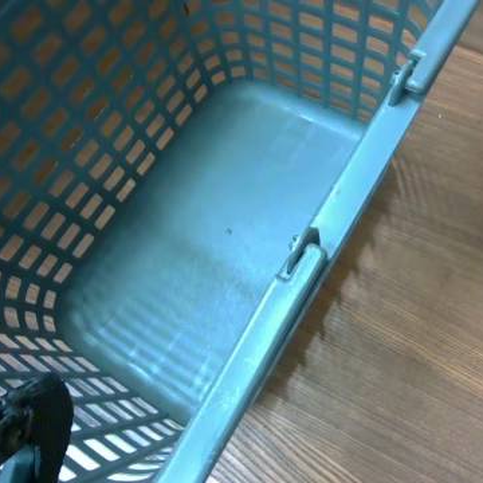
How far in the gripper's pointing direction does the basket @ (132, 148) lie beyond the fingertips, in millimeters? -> 373 millimeters
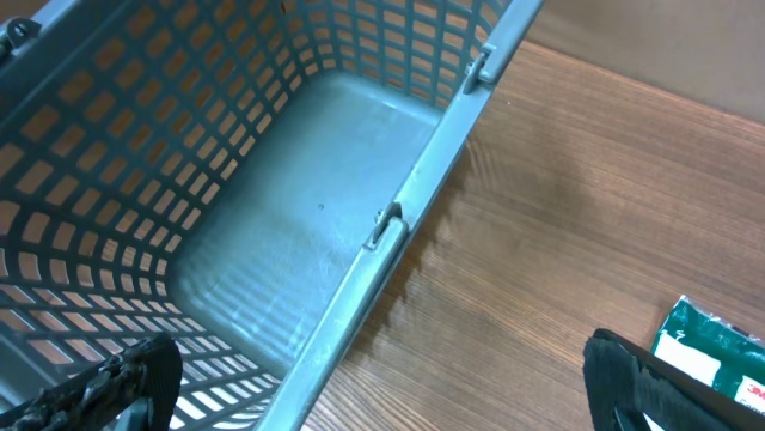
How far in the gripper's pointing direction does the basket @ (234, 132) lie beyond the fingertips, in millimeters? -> 377 millimeters
